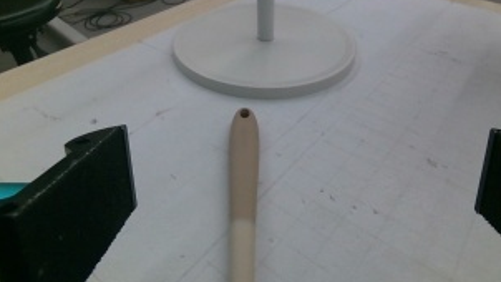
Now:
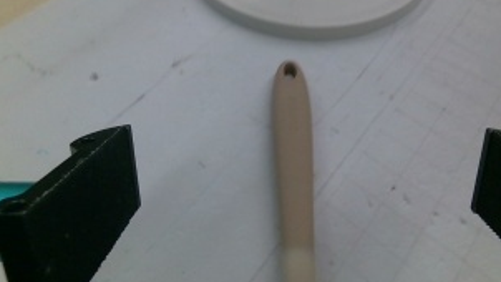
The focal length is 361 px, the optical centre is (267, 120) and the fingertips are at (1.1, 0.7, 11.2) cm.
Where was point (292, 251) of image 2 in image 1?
[238, 221]
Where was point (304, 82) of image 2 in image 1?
[255, 121]
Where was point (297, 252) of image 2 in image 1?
[242, 222]
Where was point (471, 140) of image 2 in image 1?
[383, 160]
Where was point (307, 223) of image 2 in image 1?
[251, 204]
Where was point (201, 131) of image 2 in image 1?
[174, 155]
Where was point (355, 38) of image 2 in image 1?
[297, 98]
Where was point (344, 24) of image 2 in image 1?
[287, 86]
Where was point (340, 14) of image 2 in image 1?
[285, 80]
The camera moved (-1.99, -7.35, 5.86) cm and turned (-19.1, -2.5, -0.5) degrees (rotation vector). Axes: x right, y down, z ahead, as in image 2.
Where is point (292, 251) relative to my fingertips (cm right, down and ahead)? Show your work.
Match in image 1: (238, 221)
Lens distortion: small
With the camera's turn undone = (238, 221) rotated by (19.1, 2.5, 0.5) degrees = (254, 98)
Disparity in y = 98 - 251 = -153 px
Pixels from centre = 98 - 120 = -22 px
Depth = (focal length × move down - pixels from centre × move ahead) / disparity = (361 × (-7.35) - (-22) × 5.86) / (-153) = (-2653.35 - (-128.92)) / (-153) = -2524.43 / (-153) = 16.5 cm
Right of the camera = (x - centre x) × depth / focal length = (292 - 267) × 16.5 / 361 = 1.1 cm
Down from the camera = (y - centre y) × depth / focal length = (251 - 120) × 16.5 / 361 = 6.0 cm
Offset = (right, down, depth) - fingertips = (1.1, 6.0, 16.5) - (1.1, 0.7, 11.2) = (0.0, 5.3, 5.3) cm
Is that point where the fingertips would close? no
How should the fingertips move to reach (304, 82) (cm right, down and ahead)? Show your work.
Match in image 1: (255, 121)
Lens distortion: small
With the camera's turn undone = (255, 121) rotated by (19.1, 2.5, 0.5) degrees = (271, -4)
Disparity in y = -4 - 82 = -86 px
Pixels from centre = -4 - 120 = -124 px
Depth = (focal length × move down - pixels from centre × move ahead) / disparity = (361 × (-7.35) - (-124) × 5.86) / (-86) = (-2653.35 - (-726.64)) / (-86) = -1926.71 / (-86) = 22.4 cm
Right of the camera = (x - centre x) × depth / focal length = (304 - 267) × 22.4 / 361 = 2.3 cm
Down from the camera = (y - centre y) × depth / focal length = (82 - 120) × 22.4 / 361 = -2.4 cm
Offset = (right, down, depth) - fingertips = (2.3, -2.4, 22.4) - (1.1, 0.7, 11.2) = (1.2, -3.1, 11.2) cm
Is that point where the fingertips would close? no
